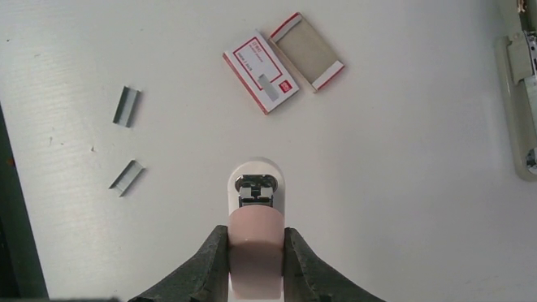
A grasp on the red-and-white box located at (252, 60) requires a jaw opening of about 4.0 centimetres.
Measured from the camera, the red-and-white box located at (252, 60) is 31.9 centimetres away.
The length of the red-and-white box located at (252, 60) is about 6.7 centimetres.
